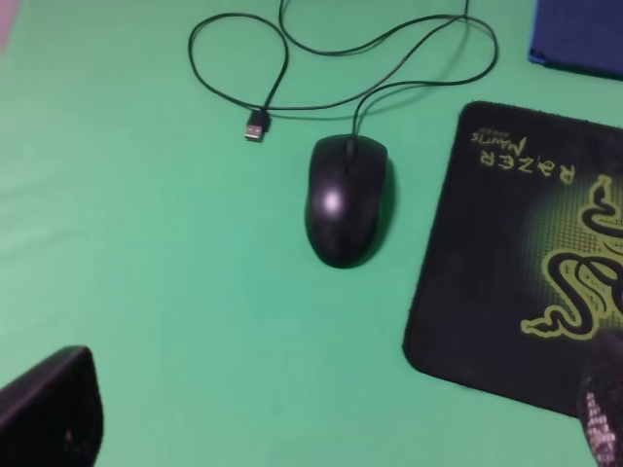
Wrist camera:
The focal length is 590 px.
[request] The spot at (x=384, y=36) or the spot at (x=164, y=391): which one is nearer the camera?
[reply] spot at (x=164, y=391)
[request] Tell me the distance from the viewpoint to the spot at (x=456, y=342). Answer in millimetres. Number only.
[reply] 386
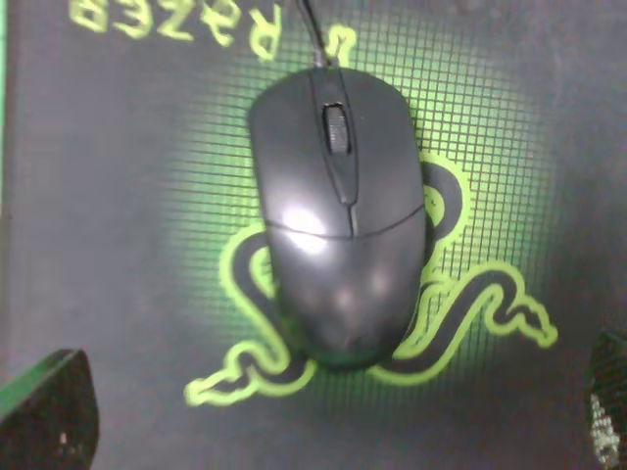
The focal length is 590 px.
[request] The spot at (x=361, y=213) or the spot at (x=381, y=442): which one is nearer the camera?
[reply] spot at (x=361, y=213)
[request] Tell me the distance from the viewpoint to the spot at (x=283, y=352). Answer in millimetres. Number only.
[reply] 236
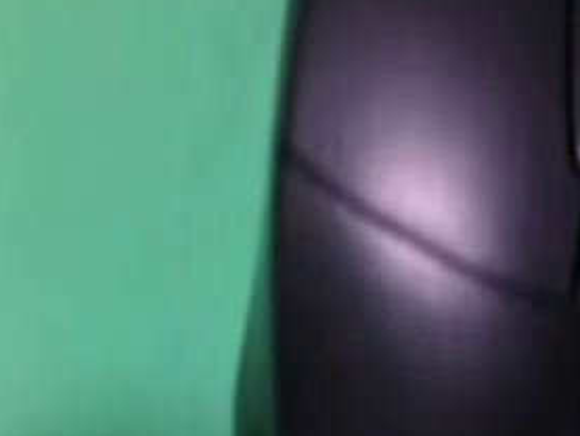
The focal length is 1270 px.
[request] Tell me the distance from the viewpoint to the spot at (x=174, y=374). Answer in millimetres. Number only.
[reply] 150
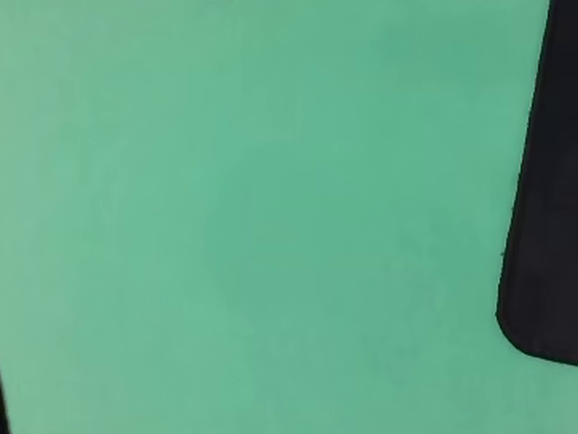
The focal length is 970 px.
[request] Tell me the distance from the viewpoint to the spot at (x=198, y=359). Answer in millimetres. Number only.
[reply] 374
